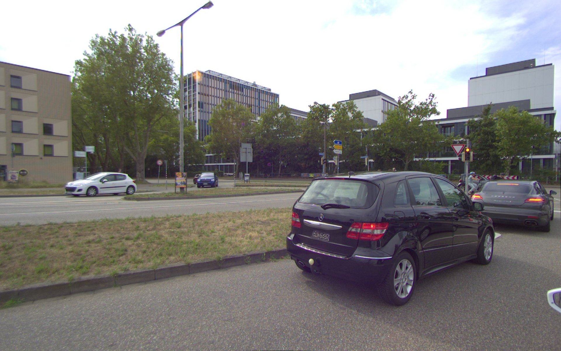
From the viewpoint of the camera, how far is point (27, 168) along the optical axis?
37.9 metres

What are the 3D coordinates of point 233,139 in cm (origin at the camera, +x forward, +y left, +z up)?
(6391, 1091, 810)

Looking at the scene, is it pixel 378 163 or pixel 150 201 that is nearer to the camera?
pixel 150 201

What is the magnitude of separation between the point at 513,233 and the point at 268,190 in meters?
14.4

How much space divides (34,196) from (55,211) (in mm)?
9062

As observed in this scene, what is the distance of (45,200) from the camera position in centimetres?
1246

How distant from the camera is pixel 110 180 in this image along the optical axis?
18.2m

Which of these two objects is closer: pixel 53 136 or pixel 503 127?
pixel 503 127

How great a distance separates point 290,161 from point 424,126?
80.0ft

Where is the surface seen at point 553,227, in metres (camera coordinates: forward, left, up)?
(8.36, -7.87, -1.39)

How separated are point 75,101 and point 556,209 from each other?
2599 inches

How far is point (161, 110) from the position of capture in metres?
44.9

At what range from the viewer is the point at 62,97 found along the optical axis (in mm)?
40488

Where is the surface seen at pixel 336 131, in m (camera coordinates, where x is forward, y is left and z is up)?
(46.32, -8.61, 7.08)

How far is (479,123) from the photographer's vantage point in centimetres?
3928

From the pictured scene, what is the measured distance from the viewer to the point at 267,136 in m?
57.7

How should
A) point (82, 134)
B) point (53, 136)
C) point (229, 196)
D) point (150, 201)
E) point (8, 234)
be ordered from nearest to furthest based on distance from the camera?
point (8, 234), point (150, 201), point (229, 196), point (53, 136), point (82, 134)

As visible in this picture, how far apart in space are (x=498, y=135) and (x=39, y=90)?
5955 centimetres

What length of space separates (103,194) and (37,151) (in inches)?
1224

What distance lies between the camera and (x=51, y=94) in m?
39.5

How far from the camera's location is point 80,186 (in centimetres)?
1724

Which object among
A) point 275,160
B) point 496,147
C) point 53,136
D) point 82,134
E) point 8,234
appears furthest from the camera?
point 82,134

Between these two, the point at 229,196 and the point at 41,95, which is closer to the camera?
the point at 229,196
